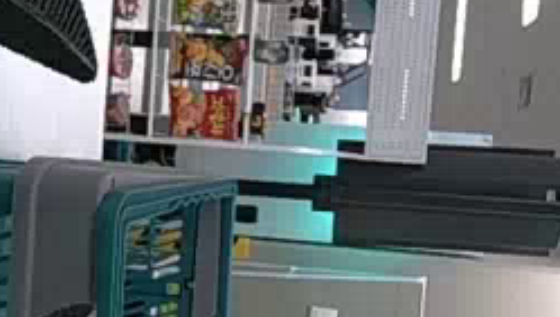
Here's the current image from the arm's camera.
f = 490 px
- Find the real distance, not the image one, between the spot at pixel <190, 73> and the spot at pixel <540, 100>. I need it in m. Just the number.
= 3.074
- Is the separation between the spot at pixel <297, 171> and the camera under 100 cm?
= no
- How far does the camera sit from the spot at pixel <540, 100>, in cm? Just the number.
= 365.1
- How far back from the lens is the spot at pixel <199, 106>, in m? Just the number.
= 1.544
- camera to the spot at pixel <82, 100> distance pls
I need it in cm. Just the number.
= 73.0
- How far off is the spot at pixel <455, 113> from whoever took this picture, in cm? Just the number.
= 537.2
